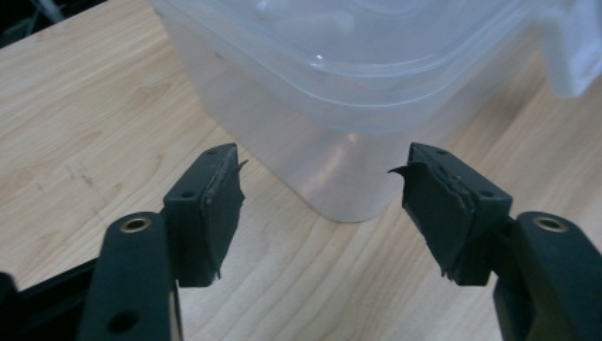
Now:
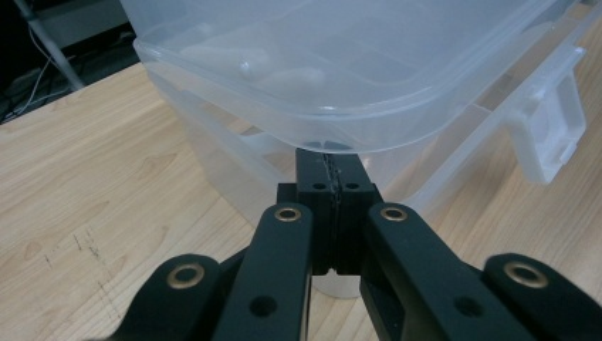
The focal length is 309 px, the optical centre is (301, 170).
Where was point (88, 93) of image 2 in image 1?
[74, 23]
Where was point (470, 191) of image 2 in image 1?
[485, 119]
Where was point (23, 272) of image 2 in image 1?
[16, 199]
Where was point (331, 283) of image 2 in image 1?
[335, 206]
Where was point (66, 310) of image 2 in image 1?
[61, 234]
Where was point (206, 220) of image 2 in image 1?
[203, 149]
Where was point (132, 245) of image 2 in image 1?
[126, 173]
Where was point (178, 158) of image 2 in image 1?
[172, 88]
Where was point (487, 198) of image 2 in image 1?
[503, 126]
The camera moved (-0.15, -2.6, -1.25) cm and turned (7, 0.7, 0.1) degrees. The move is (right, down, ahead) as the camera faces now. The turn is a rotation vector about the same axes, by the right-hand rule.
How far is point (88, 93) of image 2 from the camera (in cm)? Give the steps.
In image 1: (74, 23)
Lens distortion: small
With the camera's turn undone = (74, 23) rotated by (-7, -0.7, -0.1) degrees = (79, 66)
Shift in y = 66 - 93 = -27 px
Pixels from centre = 66 - 170 = -104 px
Depth = (focal length * move down - pixels from centre * move ahead) / shift = (309 * (-2.6) - (-104) * (-1.25)) / (-27) = (-803.4 - 130) / (-27) = -933.4 / (-27) = 34.6 cm
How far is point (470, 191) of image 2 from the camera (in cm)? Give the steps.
In image 1: (485, 119)
Lens distortion: small
With the camera's turn undone = (485, 119) rotated by (-7, -0.7, -0.1) degrees = (478, 157)
Shift in y = 157 - 191 = -34 px
Pixels from centre = 157 - 170 = -13 px
Depth = (focal length * move down - pixels from centre * move ahead) / shift = (309 * (-2.6) - (-13) * (-1.25)) / (-34) = (-803.4 - 16.25) / (-34) = -819.65 / (-34) = 24.1 cm
